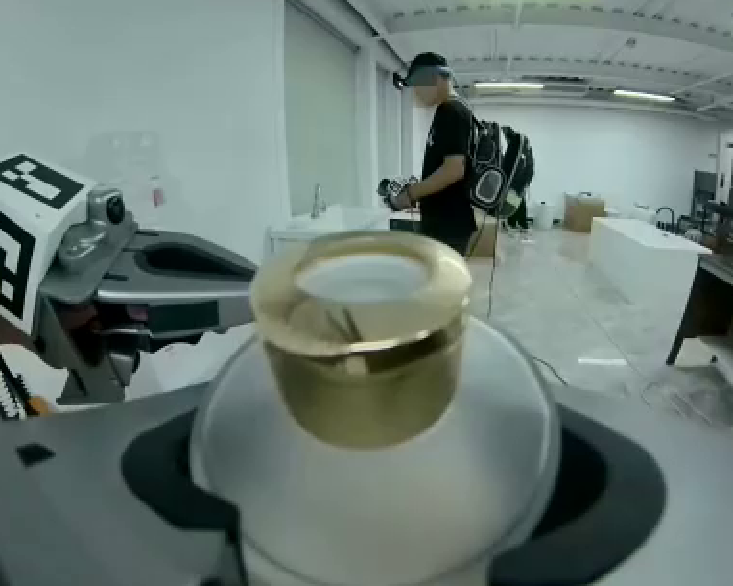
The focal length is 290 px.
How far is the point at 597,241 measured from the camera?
3097mm

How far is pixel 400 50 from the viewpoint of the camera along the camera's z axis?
10.231 feet

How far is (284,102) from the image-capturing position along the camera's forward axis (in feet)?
6.110

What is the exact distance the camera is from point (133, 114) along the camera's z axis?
86.8cm

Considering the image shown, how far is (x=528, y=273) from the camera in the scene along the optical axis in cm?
316.3

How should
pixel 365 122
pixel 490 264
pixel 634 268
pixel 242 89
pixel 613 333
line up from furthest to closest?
pixel 490 264 > pixel 365 122 > pixel 634 268 > pixel 613 333 > pixel 242 89

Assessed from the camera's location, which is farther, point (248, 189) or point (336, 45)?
point (336, 45)

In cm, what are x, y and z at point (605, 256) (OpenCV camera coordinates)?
(290.1, -32.9, 287.5)

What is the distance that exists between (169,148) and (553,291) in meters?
3.339

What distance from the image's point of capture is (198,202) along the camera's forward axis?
129.4cm

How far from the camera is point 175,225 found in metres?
1.196

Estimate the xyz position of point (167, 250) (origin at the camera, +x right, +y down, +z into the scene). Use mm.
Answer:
(-140, -25, 182)

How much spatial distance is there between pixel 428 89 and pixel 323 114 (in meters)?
1.596

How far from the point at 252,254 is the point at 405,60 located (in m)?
3.815

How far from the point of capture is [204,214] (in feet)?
4.391

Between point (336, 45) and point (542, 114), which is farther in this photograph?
point (542, 114)

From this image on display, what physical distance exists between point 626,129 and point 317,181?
5867 millimetres

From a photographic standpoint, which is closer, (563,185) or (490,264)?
(490,264)

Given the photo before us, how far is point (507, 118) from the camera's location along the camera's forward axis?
4480 mm

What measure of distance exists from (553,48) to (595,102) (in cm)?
179.8

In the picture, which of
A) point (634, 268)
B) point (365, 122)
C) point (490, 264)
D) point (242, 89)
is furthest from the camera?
point (490, 264)

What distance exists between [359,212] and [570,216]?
514.7 cm

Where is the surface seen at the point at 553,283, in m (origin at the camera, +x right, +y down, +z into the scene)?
(2.063, -0.042, 2.865)
